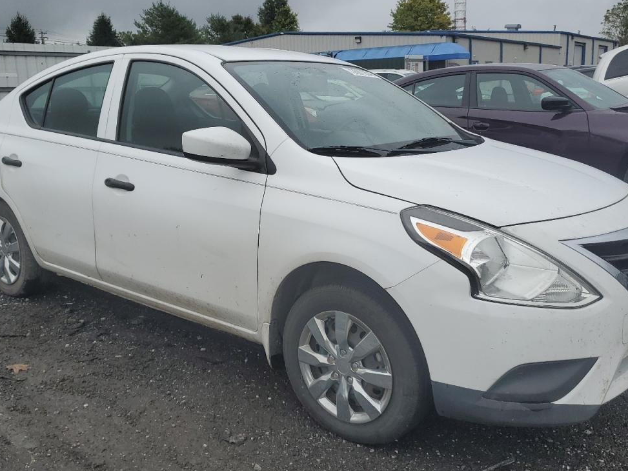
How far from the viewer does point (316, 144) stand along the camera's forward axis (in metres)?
3.25

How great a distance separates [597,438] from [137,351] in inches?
97.3

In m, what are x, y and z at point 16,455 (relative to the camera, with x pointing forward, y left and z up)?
(2.95, 1.27, -0.94)

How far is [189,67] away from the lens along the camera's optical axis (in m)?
3.65

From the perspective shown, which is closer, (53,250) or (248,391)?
(248,391)

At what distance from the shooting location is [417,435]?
313cm

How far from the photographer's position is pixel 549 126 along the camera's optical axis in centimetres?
720

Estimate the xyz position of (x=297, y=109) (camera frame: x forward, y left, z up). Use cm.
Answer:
(345, 8, 62)

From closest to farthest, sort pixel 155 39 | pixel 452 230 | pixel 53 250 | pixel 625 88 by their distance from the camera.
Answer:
pixel 452 230
pixel 53 250
pixel 625 88
pixel 155 39

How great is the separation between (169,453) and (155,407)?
45 cm

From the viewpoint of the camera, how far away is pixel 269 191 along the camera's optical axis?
10.3 feet

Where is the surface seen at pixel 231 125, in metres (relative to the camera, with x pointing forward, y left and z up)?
(3.38, 0.40, 0.53)

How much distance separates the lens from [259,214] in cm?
312

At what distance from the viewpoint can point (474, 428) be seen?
10.6ft

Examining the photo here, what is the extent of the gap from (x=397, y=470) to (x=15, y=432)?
5.63 feet

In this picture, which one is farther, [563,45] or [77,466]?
[563,45]

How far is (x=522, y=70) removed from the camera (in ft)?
24.7

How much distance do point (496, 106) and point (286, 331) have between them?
5206 millimetres

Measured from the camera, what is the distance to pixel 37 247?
4384 millimetres

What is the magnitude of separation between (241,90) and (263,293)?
1.01 m

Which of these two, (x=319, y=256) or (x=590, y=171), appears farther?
(x=590, y=171)

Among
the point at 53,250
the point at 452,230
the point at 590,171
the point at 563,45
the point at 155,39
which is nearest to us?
the point at 452,230

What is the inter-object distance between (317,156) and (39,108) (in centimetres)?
231
